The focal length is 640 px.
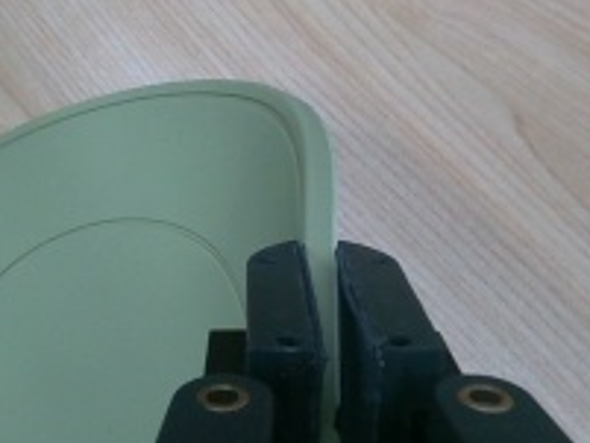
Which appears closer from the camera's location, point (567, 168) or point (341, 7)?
point (567, 168)

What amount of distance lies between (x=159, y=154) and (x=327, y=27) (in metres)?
0.070

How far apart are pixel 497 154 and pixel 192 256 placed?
0.089 metres

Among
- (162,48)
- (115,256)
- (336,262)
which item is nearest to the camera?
(336,262)

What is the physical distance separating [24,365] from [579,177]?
150mm

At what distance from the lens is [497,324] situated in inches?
6.34

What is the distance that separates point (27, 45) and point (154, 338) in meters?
0.119

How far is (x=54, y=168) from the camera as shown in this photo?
16.9 centimetres

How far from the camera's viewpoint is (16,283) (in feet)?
0.519

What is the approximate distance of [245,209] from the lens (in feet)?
0.520

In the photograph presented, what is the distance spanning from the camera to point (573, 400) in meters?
0.153

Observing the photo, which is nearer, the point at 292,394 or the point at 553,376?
the point at 292,394

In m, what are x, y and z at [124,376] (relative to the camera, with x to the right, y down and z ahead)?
(-0.038, 0.035, 0.138)

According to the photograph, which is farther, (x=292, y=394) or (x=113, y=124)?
(x=113, y=124)

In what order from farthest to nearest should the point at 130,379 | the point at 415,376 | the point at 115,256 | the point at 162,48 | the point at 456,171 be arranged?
the point at 162,48 > the point at 456,171 > the point at 115,256 > the point at 130,379 > the point at 415,376

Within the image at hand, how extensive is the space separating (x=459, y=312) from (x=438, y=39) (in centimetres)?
8.4

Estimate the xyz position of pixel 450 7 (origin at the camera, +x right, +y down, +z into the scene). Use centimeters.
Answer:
(4.7, -6.5, 20.0)

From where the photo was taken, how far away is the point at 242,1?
20.7cm

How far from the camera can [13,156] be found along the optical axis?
0.562 ft

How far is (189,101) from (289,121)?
29 millimetres

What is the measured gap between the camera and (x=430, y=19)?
0.199m

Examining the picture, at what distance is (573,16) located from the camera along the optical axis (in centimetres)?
19.6

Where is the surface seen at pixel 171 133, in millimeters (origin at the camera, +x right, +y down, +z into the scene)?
(-33, -23, 170)
